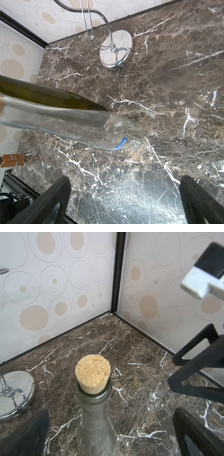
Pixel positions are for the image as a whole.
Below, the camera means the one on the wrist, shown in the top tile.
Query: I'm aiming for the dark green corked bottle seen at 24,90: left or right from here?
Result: Left
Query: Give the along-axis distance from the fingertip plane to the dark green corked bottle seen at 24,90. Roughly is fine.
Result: 17cm
